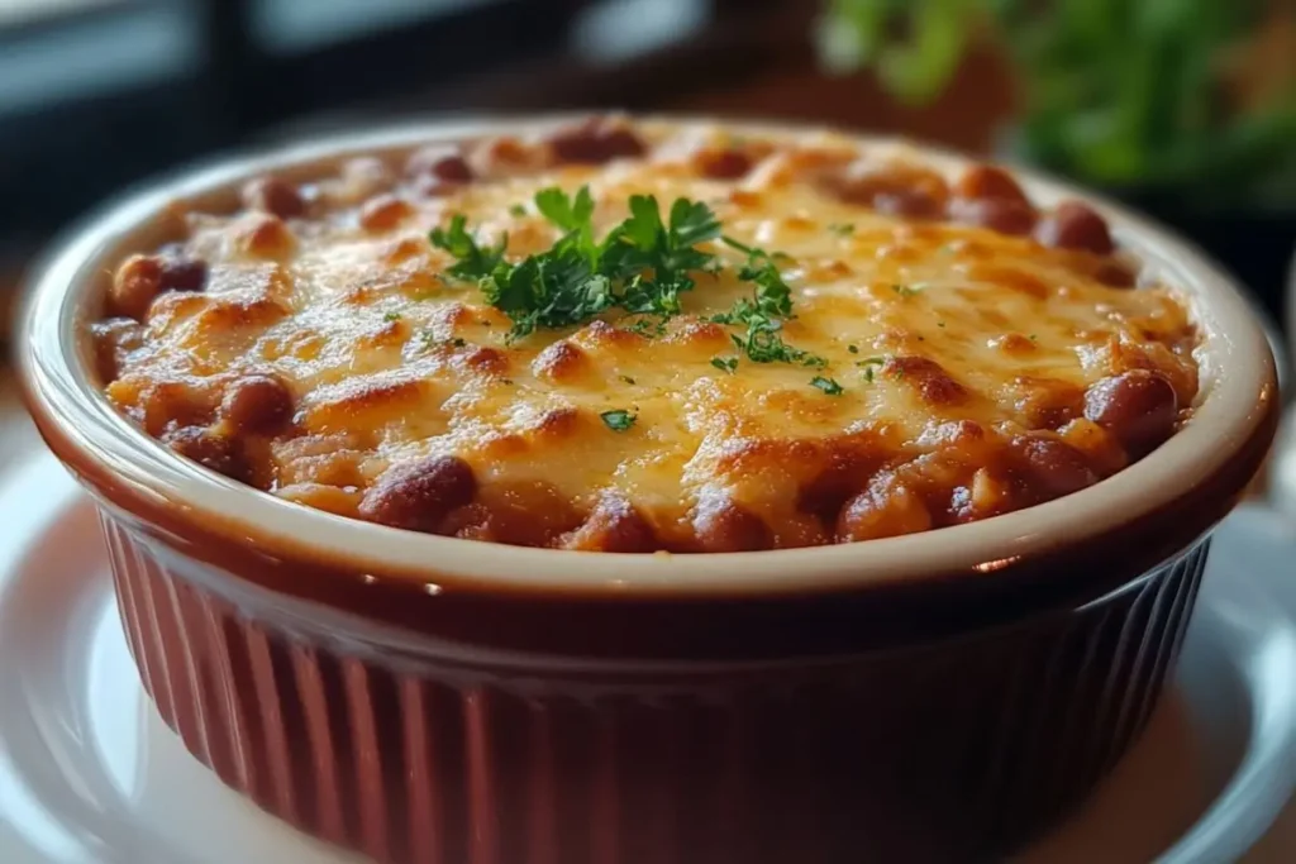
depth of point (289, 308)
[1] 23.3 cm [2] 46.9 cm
1
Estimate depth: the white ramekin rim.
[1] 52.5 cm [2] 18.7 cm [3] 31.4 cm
2
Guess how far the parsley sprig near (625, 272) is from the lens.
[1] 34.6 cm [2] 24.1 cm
2
